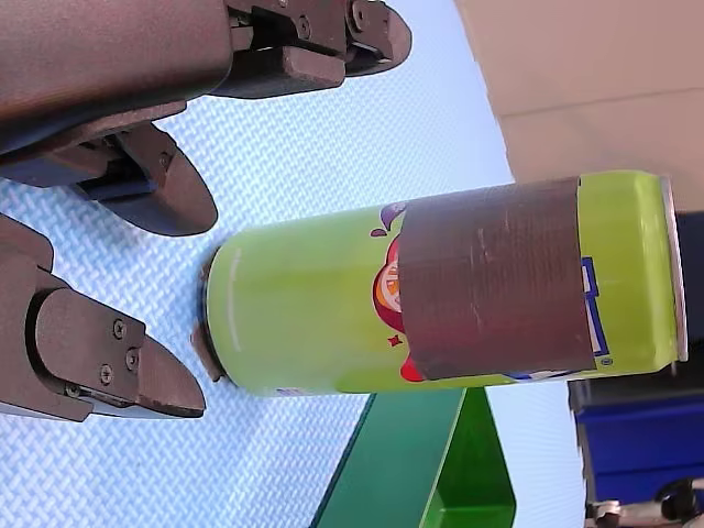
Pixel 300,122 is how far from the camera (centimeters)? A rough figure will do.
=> Around 29 centimetres.
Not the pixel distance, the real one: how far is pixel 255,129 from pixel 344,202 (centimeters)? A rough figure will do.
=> Around 7 centimetres.
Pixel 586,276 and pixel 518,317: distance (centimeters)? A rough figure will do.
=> Around 2 centimetres.
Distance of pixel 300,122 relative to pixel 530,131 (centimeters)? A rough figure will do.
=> Around 213 centimetres.
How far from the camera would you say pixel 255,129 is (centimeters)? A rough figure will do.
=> Around 26 centimetres.
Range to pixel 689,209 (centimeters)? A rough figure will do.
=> Around 212 centimetres.
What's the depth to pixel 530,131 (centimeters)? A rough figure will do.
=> Around 224 centimetres.
